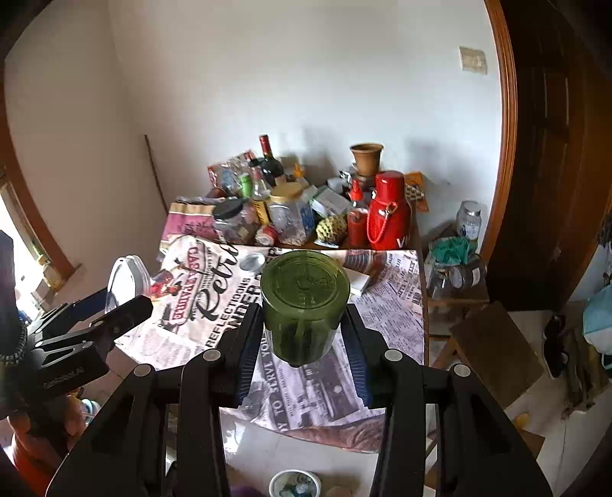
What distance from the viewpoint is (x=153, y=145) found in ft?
2.965

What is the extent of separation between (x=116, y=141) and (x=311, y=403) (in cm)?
122.1

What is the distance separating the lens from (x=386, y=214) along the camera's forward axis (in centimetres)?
46.0

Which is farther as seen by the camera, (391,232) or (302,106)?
(302,106)

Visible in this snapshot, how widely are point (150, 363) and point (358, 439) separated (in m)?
0.464

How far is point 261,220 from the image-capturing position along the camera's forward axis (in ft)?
2.285

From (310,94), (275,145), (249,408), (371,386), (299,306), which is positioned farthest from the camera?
(275,145)

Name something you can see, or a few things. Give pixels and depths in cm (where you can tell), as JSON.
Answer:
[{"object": "red flask", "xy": [388, 210], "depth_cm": 44.9}, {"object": "green glass bottle", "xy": [305, 306]}, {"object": "white box", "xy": [360, 281], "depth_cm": 47.7}]

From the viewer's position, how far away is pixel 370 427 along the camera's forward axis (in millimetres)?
262

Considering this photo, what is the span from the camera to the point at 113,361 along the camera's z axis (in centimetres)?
74.9

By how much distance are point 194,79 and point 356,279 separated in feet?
2.992

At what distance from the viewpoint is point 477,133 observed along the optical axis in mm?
522

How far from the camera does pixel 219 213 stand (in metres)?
0.590

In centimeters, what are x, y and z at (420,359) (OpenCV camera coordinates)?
(20.3, 17.8, 32.7)

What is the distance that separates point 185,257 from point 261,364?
1.385 feet

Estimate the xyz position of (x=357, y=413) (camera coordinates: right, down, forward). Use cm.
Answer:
(8.9, 24.0, 28.6)

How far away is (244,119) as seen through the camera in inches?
29.15

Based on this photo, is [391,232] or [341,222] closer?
[391,232]
